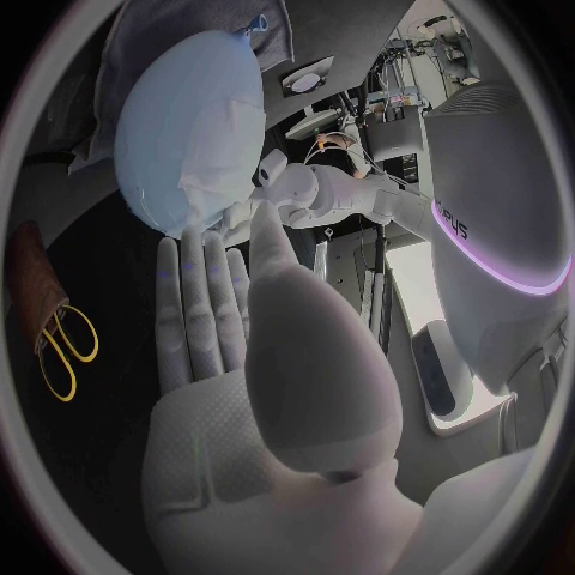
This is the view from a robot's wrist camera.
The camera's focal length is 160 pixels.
The scene depth at pixel 380,297 is 2.0 ft.
Seen from the camera, pixel 321,232 lies at a depth of 9.0 ft.
Pixel 387,152 appears at a camera distance of 3.4 ft.
The estimated distance from pixel 387,152 to pixel 318,261 is 5.4 ft.
Between pixel 410,238 and pixel 318,261, the lens is nearest to pixel 410,238.
Pixel 418,292 appears at a camera distance of 4.4 ft.
Measured from the camera, pixel 340,235 is 8.7 ft away.
